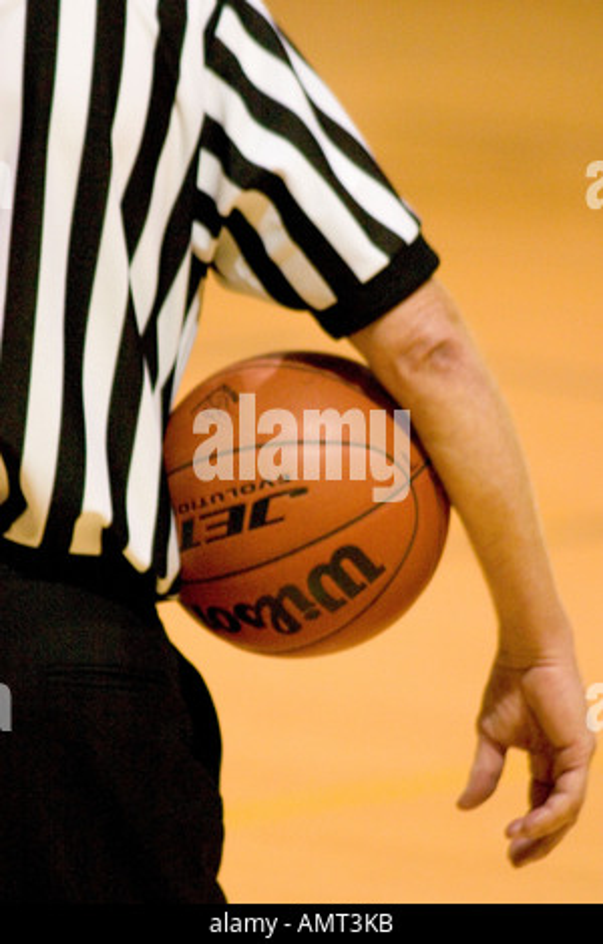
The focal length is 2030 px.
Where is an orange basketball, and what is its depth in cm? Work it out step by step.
Pixel: (302, 505)
Edges: (262, 356), (338, 649)
Apparent size = sqrt((338 - 262)^2 + (649 - 356)^2) = 303 px
Real size ≈ 24.0 cm
Depth = focal length * real size / apparent size = 2030 * 24.0 / 303 = 160.8 cm
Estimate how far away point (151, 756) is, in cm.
143.2
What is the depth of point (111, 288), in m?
1.413
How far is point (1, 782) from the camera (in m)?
1.394
